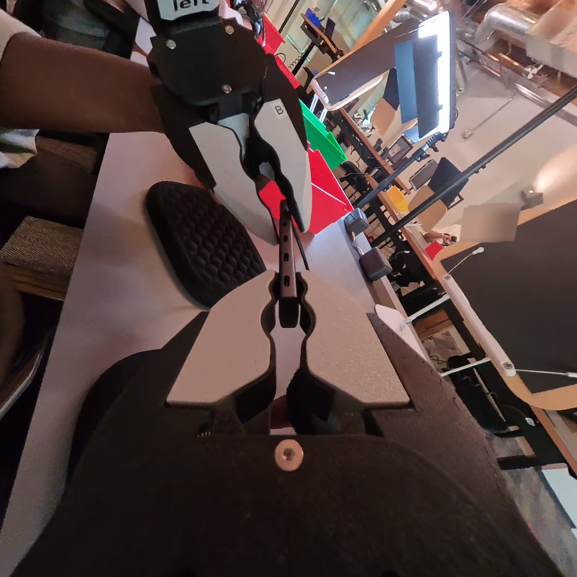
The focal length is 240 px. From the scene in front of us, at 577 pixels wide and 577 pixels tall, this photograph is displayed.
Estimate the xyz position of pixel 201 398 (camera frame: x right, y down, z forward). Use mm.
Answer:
(-23, 29, 65)

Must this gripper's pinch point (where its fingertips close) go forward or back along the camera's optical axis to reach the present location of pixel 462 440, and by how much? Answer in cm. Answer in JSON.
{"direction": "back", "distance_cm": 8.8}

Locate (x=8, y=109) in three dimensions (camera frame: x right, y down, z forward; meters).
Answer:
(-0.243, -0.156, 0.210)

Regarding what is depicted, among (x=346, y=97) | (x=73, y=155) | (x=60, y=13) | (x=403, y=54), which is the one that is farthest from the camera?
(x=73, y=155)

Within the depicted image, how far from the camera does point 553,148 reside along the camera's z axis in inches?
141.41

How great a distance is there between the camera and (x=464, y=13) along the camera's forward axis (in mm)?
3866

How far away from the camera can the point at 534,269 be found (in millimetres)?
451

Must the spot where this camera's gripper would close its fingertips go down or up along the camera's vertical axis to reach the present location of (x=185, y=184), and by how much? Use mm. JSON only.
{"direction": "up", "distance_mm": 143}

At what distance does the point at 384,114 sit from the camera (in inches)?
97.99

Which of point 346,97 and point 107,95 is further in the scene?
point 346,97

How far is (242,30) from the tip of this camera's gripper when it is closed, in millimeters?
169

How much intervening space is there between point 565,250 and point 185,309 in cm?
64.2

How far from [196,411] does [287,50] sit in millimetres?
6257

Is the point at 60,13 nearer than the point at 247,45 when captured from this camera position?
No

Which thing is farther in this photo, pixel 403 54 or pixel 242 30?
pixel 403 54

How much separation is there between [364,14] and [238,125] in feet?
23.836

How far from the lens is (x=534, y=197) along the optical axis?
394.9 cm

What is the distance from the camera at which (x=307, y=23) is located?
3605 mm

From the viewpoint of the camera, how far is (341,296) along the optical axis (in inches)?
4.13

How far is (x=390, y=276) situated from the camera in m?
2.784

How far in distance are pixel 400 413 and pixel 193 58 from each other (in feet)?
0.728

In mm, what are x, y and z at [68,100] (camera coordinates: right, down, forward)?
(-186, -159, 205)

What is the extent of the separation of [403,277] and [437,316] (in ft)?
1.750

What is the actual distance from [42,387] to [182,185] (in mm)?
255

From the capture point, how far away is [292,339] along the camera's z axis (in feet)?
1.081

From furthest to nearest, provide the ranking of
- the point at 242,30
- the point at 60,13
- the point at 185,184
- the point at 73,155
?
the point at 73,155, the point at 60,13, the point at 185,184, the point at 242,30

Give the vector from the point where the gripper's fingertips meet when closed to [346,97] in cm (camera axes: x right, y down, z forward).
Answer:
(22.9, -74.7, 81.3)
